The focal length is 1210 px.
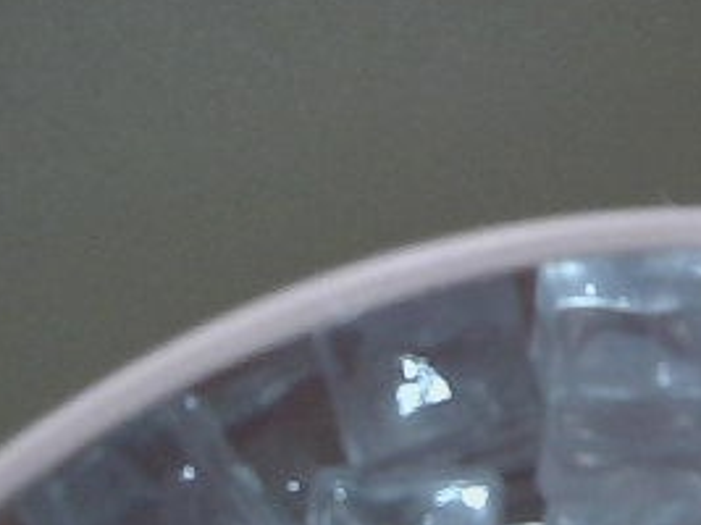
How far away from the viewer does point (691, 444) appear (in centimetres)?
13.9

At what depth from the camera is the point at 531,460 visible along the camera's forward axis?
0.144 metres

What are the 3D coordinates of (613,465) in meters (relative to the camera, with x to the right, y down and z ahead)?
(0.030, 0.024, 0.141)

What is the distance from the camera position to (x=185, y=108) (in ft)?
0.647

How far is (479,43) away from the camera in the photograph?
196mm

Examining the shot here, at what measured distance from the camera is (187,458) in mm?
147

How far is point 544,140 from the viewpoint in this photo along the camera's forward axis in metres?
0.200

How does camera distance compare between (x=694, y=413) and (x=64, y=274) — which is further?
(x=64, y=274)

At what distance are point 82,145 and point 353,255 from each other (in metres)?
0.047

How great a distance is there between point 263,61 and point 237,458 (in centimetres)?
7.3

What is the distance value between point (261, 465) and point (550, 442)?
0.113 ft

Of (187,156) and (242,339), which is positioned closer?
(242,339)

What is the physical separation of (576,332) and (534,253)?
1.0 centimetres

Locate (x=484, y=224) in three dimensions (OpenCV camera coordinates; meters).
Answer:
(0.022, -0.006, 0.203)

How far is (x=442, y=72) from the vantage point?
197mm

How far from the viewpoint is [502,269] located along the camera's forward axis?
13.7cm

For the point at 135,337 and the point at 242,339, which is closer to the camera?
the point at 242,339

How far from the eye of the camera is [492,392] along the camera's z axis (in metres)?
0.140

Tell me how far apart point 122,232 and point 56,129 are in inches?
0.76

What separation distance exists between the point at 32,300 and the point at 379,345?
0.281 ft

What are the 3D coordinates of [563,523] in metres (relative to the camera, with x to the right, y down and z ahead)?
(0.026, 0.031, 0.147)
